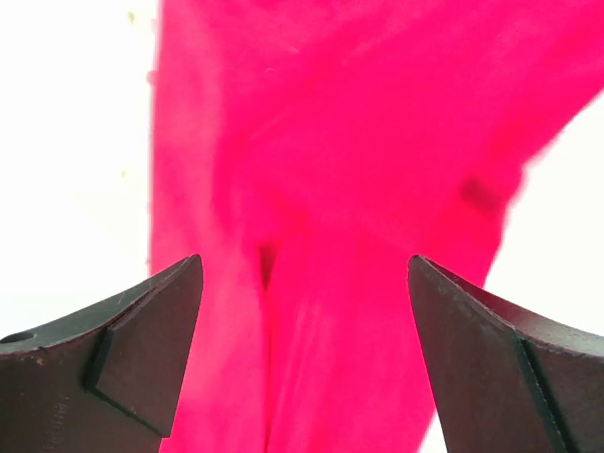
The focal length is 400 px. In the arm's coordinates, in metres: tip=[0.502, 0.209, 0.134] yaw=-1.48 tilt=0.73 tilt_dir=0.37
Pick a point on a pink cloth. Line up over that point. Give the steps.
Pink cloth: at (352, 120)
Where the gripper would land: (348, 216)
Offset right in the picture ≈ 0.002 m
Offset up in the picture ≈ 0.059 m
Picture right, in the arm's axes = (cos(yaw), sin(yaw)) = (cos(-1.48), sin(-1.48)) = (0.091, -0.996)
Picture up, in the arm's axes = (-sin(yaw), cos(yaw)) = (0.996, 0.091)
Move = offset right × picture right + offset up × picture up = 0.002 × (0.091, -0.996) + 0.059 × (0.996, 0.091) = (0.059, 0.003) m
Goal = tip + move = (0.502, 0.209) + (0.059, 0.003) = (0.561, 0.212) m
Length of the move = √(0.059² + 0.003²) = 0.059 m
Lined up already (within 0.02 m)? 0.059 ≥ 0.02, so no
